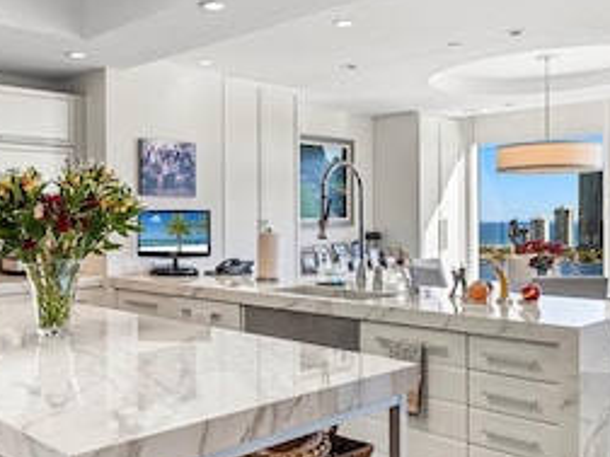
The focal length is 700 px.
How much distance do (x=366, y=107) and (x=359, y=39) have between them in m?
2.82

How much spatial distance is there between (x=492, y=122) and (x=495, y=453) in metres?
6.21

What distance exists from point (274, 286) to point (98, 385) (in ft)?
7.85

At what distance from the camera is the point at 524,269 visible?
380 centimetres

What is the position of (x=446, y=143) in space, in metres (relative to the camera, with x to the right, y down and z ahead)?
(1.55, -0.96, 8.31)

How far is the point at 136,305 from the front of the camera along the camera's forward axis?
14.6 feet

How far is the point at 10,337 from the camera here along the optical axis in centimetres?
211

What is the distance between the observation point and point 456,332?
287 cm

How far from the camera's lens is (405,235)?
8.03m

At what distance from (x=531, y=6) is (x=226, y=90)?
253 cm

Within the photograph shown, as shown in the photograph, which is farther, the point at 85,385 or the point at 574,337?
the point at 574,337

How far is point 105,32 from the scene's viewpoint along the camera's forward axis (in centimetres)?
389

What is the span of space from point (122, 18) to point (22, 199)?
78.0 inches

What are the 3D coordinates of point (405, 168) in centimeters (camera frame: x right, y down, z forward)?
(106, -67, 801)

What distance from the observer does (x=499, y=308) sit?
3.00 m

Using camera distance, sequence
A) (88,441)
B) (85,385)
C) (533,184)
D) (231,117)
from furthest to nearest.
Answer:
(533,184), (231,117), (85,385), (88,441)

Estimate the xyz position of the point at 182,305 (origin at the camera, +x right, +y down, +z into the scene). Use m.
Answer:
(-0.73, 0.45, 4.02)

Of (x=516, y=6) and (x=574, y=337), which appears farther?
(x=516, y=6)

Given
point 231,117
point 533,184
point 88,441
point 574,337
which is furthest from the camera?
point 533,184

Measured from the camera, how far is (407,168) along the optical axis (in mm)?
7990

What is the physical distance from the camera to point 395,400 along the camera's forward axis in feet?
5.82

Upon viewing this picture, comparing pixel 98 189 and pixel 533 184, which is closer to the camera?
pixel 98 189

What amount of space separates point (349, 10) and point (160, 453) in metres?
3.52
